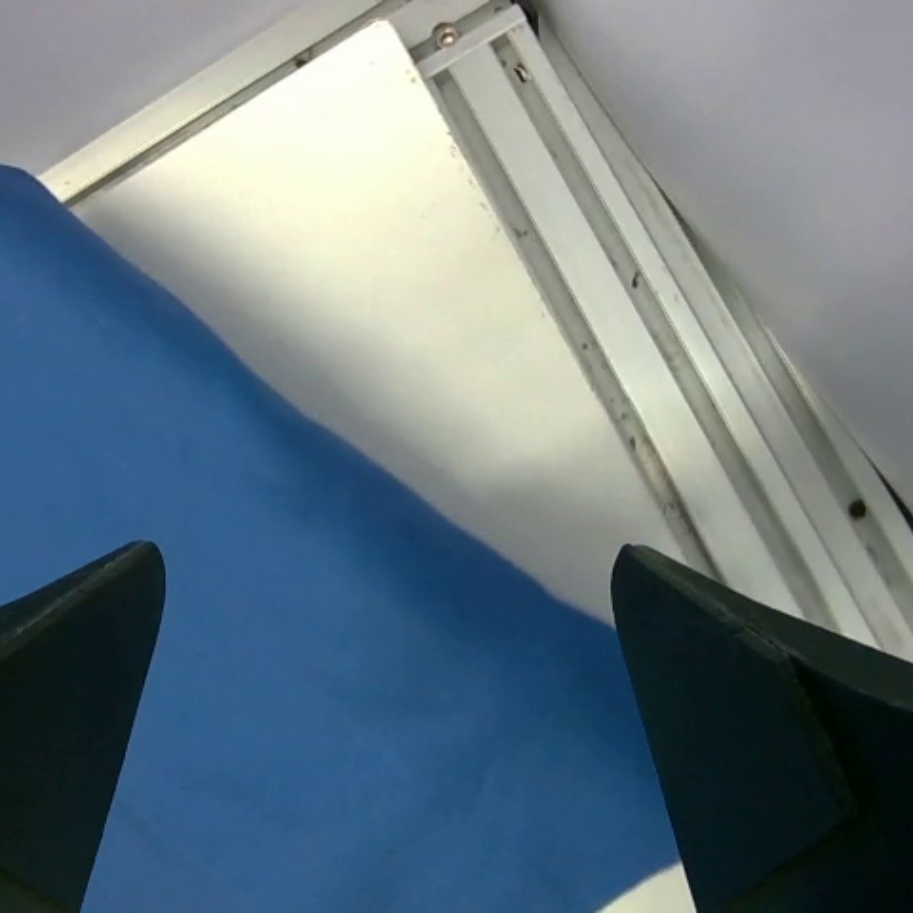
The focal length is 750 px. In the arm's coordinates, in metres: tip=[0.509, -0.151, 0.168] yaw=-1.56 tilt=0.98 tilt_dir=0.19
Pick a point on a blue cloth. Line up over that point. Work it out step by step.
Blue cloth: at (381, 723)
Going straight down, the gripper lands at: (453, 537)
Gap right in the image ≈ -0.019 m
Gap up in the image ≈ -0.055 m
Image right, in the arm's axes = (cos(yaw), sin(yaw)) = (cos(-1.56), sin(-1.56)) = (0.011, -1.000)
Image up, in the arm's axes = (-sin(yaw), cos(yaw)) = (1.000, 0.011)
Move = gap right × image right + gap up × image up = -0.019 × (0.011, -1.000) + (-0.055) × (1.000, 0.011) = (-0.055, 0.018) m
Target = tip + move = (0.509, -0.151) + (-0.055, 0.018) = (0.454, -0.133) m
Length of the move = √((-0.055)² + 0.018²) = 0.058 m
Already lined up (within 0.02 m)? 0.058 ≥ 0.02, so no
